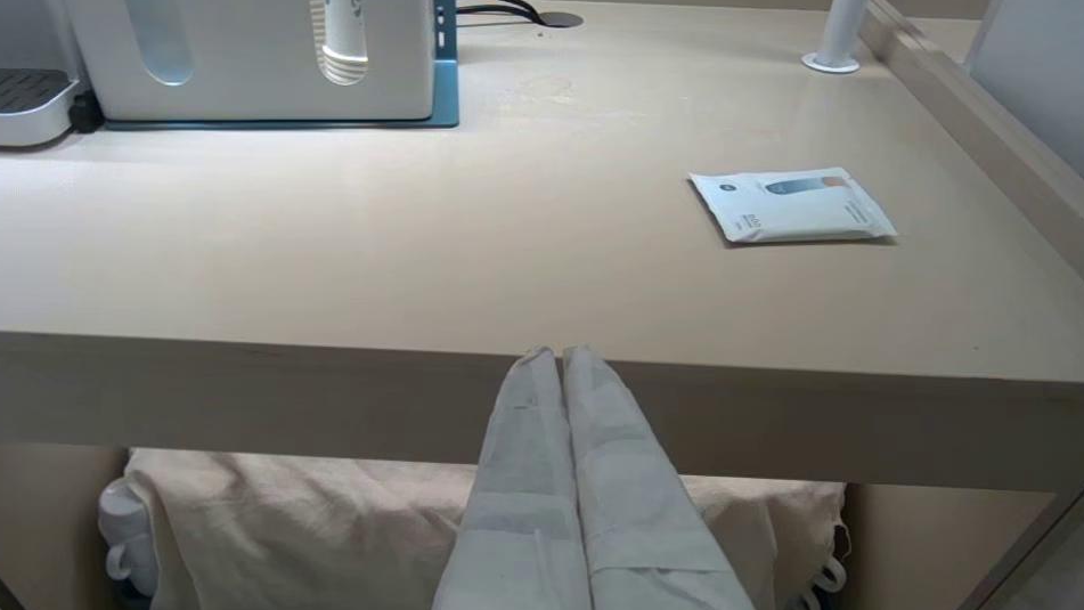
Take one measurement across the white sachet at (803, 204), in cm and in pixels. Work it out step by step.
True size ≈ 12.1 cm
Edges: (709, 207), (875, 202)
Size in the image = √((875 − 709)² + (207 − 202)²) = 166 px
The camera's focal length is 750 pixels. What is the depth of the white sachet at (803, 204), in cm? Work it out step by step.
Depth = focal length × true size / size in the image = 750 × 12.1 / 166 = 54.7 cm
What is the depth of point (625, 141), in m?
0.616
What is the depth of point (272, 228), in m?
0.508
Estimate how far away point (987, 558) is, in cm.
56.5
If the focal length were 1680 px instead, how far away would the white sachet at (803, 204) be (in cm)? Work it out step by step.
Depth = focal length × true size / size in the image = 1680 × 12.1 / 166 = 122.5 cm
